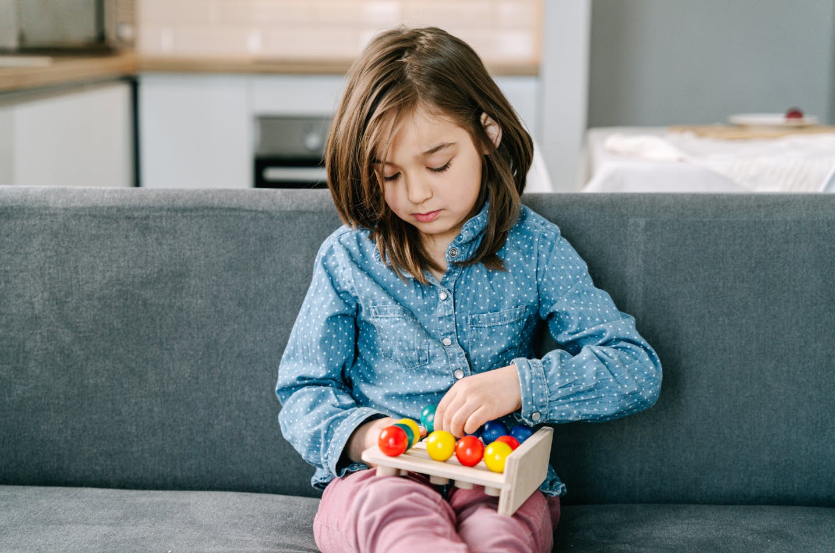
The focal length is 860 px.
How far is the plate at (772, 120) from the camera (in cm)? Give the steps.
Opposite edges: (727, 119), (817, 119)
Real size: about 30.3 cm
Size in the image = 817 - 727 = 90 px
Depth = focal length * real size / size in the image = 860 * 30.3 / 90 = 289.5 cm
